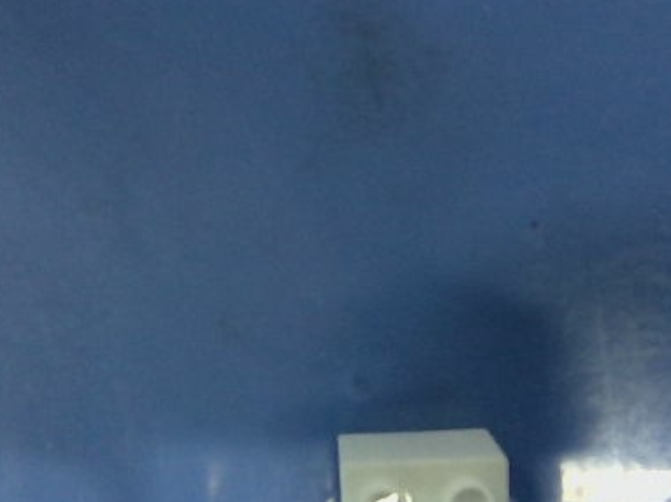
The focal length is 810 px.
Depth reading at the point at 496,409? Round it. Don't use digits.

Eighteen centimetres

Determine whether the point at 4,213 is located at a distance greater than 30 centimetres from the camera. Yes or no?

No

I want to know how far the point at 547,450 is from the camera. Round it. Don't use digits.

Eighteen centimetres

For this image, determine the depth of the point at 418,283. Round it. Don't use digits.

Eighteen centimetres

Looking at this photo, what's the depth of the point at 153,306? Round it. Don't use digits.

Eighteen centimetres

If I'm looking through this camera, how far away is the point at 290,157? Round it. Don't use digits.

Eighteen centimetres

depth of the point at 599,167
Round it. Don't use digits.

Eighteen centimetres

